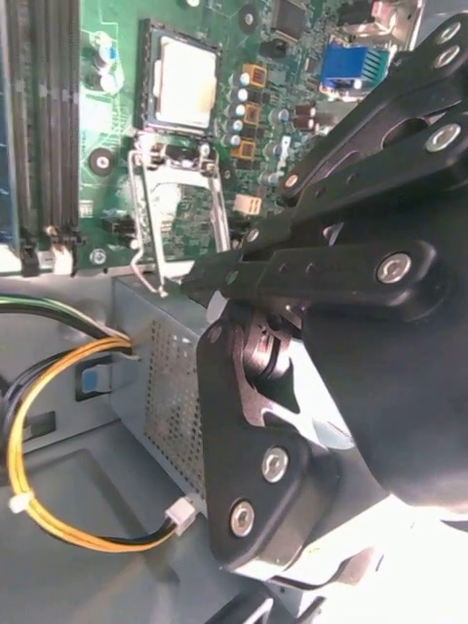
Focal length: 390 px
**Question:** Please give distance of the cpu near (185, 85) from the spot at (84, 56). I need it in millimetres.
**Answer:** 44 mm

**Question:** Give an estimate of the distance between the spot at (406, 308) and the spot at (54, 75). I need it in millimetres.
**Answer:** 151 mm

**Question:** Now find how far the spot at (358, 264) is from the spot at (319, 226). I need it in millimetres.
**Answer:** 30 mm

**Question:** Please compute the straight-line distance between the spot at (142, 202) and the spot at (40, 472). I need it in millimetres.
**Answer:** 150 mm

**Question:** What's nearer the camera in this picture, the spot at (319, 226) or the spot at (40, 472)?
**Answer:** The spot at (319, 226)

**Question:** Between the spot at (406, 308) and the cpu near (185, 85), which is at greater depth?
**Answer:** The cpu near (185, 85)

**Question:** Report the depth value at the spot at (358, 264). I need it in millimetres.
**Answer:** 74 mm

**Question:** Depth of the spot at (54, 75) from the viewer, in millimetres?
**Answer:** 142 mm

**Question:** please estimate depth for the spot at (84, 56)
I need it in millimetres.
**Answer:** 151 mm

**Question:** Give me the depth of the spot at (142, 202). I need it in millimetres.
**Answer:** 190 mm

